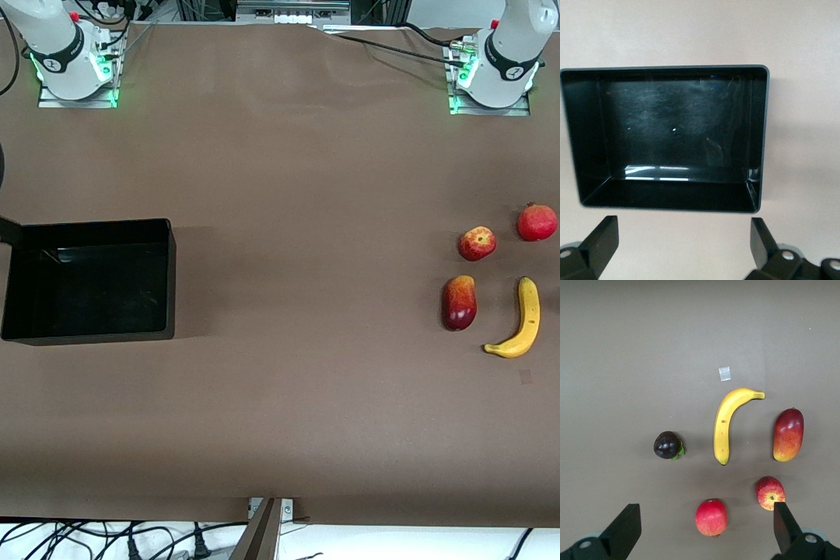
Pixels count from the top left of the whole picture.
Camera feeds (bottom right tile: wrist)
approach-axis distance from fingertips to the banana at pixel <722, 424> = 334 mm
